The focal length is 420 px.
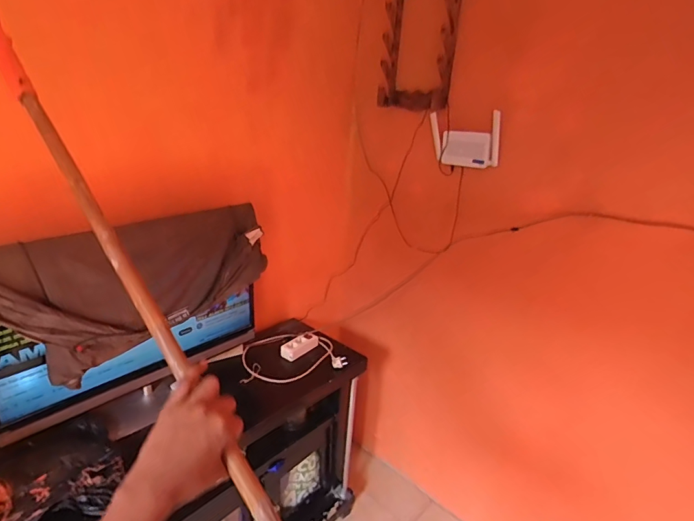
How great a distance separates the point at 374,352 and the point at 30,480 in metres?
1.326

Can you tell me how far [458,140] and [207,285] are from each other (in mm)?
887

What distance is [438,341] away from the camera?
69.69 inches

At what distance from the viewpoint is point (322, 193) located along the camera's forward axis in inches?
65.05

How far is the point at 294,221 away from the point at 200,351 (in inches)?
24.51

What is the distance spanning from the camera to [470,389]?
1.810 metres

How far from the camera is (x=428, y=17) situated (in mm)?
1319

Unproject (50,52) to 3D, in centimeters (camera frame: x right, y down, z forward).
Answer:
(-68.4, -48.0, 91.9)

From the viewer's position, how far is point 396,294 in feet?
5.813

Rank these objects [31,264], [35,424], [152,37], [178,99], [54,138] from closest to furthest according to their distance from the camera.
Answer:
[54,138] < [31,264] < [35,424] < [152,37] < [178,99]

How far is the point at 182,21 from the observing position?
1.119 m

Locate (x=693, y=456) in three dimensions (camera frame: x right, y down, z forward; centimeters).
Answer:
(110.4, 62.9, 148.0)

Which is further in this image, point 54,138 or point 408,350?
point 408,350

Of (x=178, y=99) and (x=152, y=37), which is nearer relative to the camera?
(x=152, y=37)

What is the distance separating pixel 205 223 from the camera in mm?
1146

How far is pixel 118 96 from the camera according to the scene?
1054mm

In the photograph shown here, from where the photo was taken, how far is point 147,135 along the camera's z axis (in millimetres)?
1140

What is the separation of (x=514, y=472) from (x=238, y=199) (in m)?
1.546

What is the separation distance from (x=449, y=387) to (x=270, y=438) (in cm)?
81.7

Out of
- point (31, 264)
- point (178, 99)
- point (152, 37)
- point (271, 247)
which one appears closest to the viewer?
point (31, 264)

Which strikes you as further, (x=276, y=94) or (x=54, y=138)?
(x=276, y=94)

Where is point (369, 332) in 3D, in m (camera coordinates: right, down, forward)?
(0.092, 0.313, 1.873)

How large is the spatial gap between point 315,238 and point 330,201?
16.4 cm
